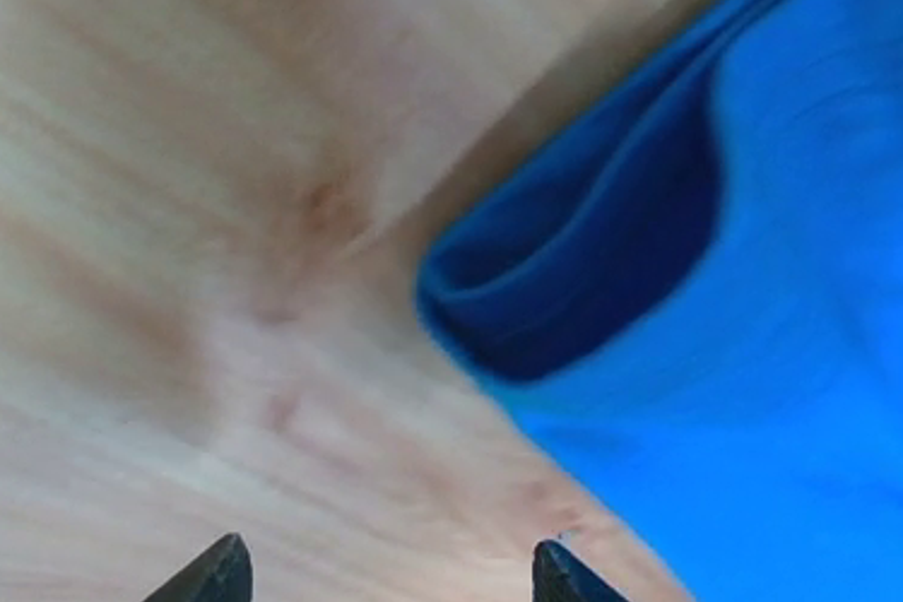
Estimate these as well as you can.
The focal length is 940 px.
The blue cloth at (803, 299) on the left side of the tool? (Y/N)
N
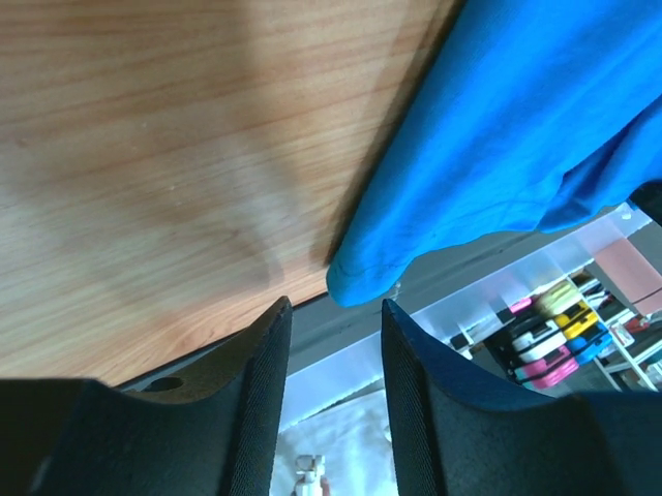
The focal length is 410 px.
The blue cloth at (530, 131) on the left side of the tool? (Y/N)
N
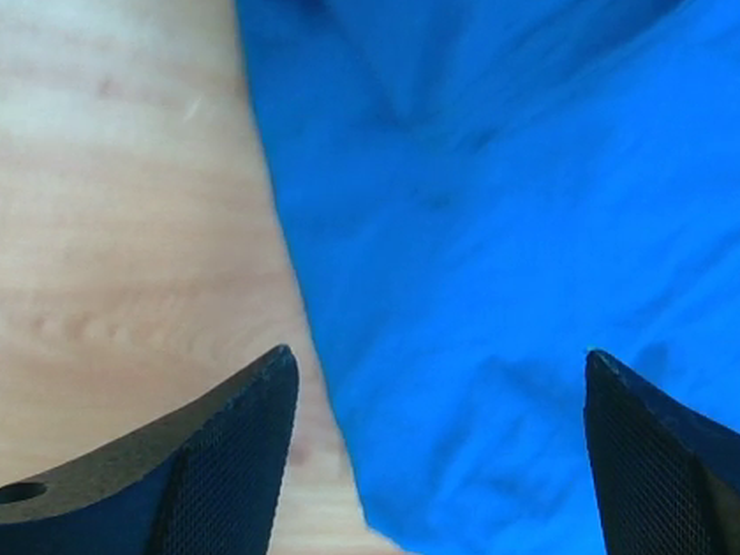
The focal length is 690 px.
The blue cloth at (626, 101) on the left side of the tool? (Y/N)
N
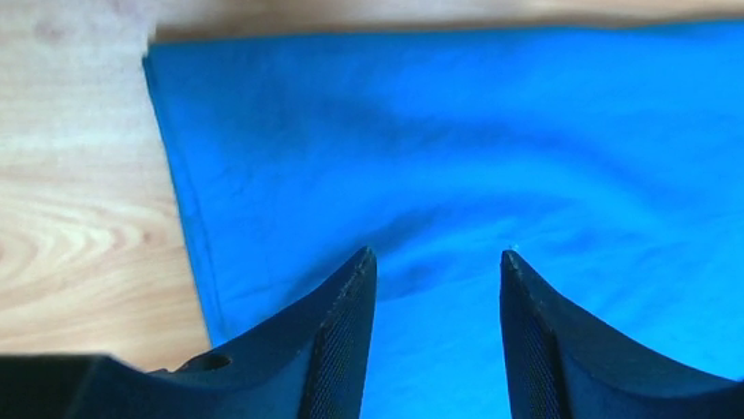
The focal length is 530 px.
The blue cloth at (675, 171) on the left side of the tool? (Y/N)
N
